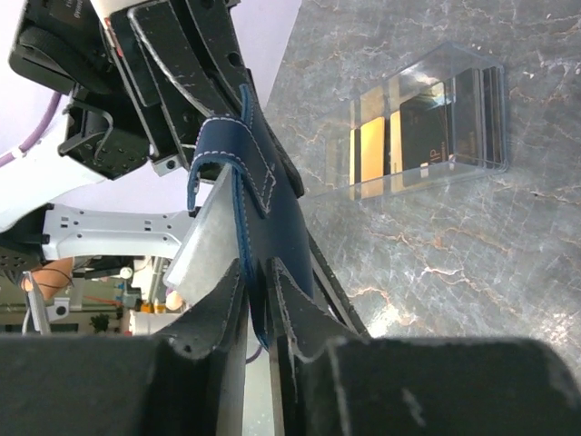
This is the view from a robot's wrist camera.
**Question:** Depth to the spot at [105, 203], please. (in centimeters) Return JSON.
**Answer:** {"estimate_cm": 82.7}

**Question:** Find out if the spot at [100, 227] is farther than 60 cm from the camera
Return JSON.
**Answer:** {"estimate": false}

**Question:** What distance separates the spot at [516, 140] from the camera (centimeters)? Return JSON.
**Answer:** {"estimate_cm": 31.7}

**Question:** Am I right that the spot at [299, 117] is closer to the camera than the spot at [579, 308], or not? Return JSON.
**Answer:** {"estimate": false}

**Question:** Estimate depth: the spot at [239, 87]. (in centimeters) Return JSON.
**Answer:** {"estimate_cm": 20.4}

